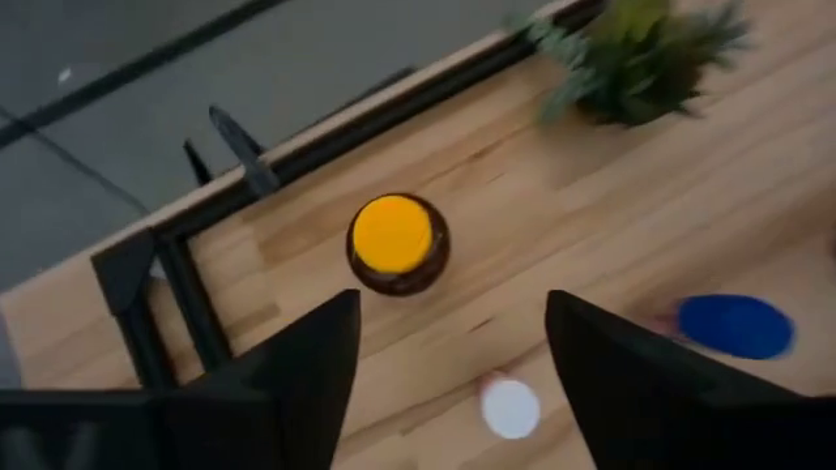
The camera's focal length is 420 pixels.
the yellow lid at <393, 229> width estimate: 4.8 centimeters
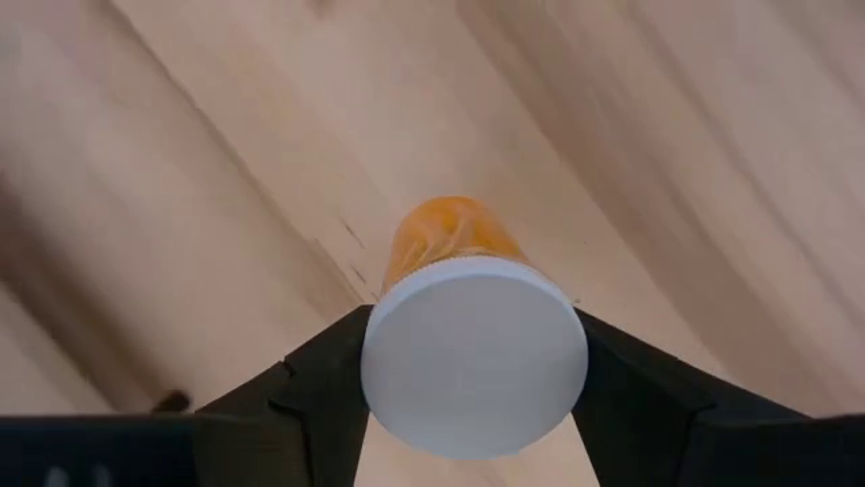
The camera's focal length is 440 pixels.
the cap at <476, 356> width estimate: 4.4 centimeters
